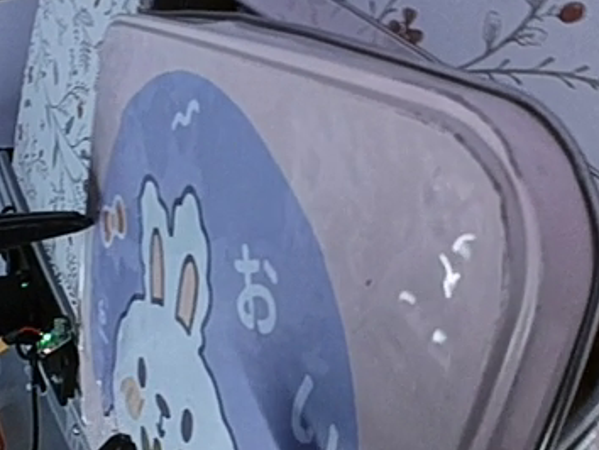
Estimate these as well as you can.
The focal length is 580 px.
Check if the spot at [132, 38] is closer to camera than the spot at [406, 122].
no
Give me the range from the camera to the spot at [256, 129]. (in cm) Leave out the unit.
10.8
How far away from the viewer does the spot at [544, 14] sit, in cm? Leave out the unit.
14.1
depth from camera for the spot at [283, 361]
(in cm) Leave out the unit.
10.2
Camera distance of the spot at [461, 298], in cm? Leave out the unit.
7.0
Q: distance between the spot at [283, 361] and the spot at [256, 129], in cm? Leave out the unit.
4.3
